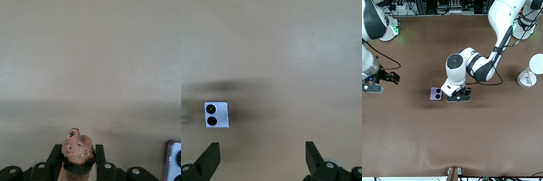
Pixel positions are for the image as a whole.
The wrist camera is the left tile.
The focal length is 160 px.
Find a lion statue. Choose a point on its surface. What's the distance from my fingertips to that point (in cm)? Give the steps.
Where the fingertips would meet: pixel (78, 160), depth ~ 16.4 cm
Lion statue: pixel (77, 158), depth ~ 13.5 cm
Forward = object depth - fingertip depth = 13.5 - 16.4 = -2.9 cm
Right of the fingertips ~ 0.1 cm
Down from the fingertips ~ -1.3 cm
Straight-line distance = sqrt(forward**2 + right**2 + down**2) = sqrt((-2.9)**2 + 0.1**2 + (-1.3)**2) = 3.2 cm
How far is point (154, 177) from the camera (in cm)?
10.4
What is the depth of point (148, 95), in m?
0.251
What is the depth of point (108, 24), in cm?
25.0
